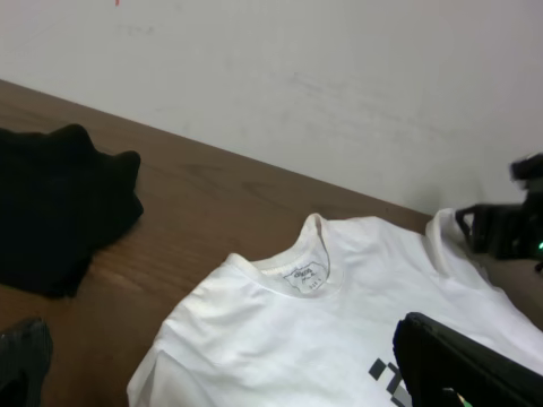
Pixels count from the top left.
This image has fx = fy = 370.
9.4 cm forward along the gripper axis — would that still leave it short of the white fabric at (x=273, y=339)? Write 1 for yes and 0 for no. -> 1
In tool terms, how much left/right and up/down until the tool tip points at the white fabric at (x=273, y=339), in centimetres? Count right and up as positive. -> 4, -16
